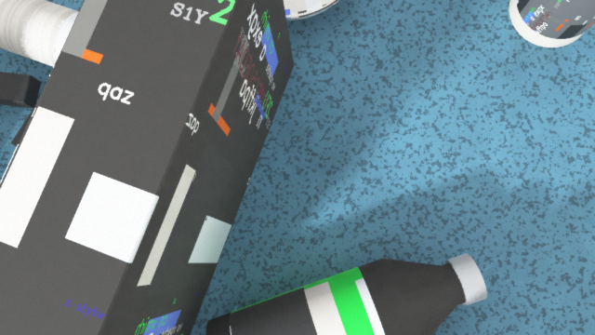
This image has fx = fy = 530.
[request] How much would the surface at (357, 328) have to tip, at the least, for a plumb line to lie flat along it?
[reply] 86 degrees
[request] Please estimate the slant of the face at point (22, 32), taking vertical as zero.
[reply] 63 degrees
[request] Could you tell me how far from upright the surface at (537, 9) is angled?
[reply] 0 degrees
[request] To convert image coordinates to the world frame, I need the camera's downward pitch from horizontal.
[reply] 79 degrees
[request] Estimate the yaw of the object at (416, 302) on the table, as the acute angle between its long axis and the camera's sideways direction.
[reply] 19 degrees
